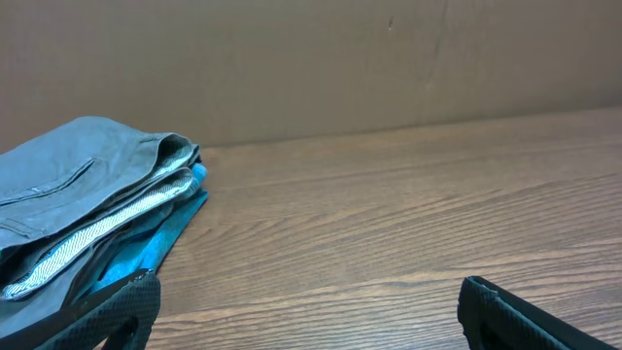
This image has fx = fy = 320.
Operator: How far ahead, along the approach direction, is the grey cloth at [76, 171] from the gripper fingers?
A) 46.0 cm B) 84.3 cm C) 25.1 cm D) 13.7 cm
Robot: C)
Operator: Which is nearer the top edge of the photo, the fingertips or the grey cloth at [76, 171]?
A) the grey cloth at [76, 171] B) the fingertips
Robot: A)
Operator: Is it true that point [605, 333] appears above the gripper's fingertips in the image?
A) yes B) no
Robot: B)
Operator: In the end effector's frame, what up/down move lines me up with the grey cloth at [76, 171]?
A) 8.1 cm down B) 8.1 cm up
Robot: A)
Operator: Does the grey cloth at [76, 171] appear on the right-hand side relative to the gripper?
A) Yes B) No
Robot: B)
